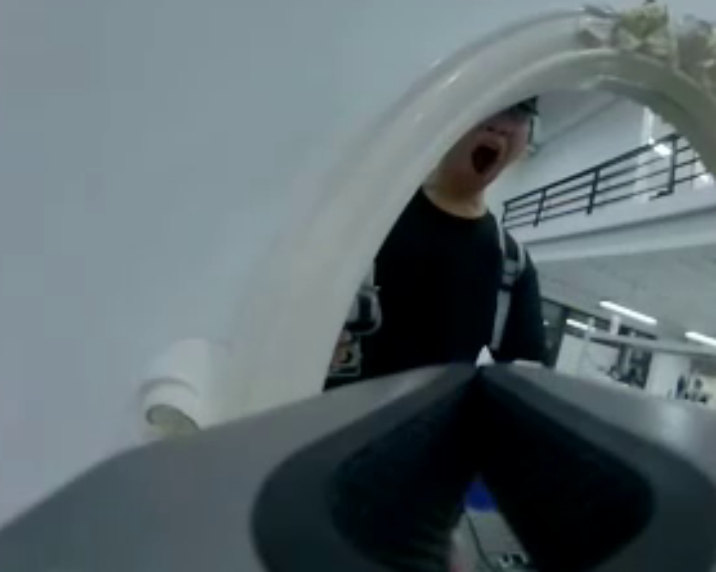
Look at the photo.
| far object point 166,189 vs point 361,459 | Point 166,189. |
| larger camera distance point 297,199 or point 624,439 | Point 297,199. |
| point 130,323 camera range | 22 cm. |
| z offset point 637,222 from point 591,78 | 257 cm. |
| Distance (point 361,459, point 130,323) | 19 cm. |
